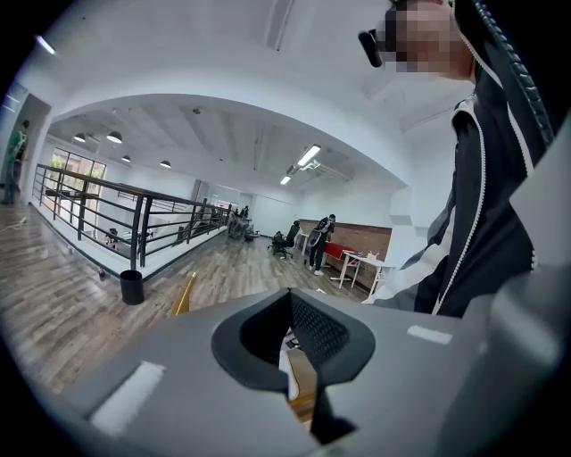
* **point (185, 252) depth:** 2.06m
* **point (302, 160) depth:** 3.45m
* **point (210, 300) or point (342, 209) nearer camera:** Point (210, 300)
* **front-most of point (205, 116), point (346, 289):** Point (346, 289)
* **point (342, 209) to point (302, 160) straight line:** 1.80m
* **point (228, 269) distance from viewpoint:** 2.17m
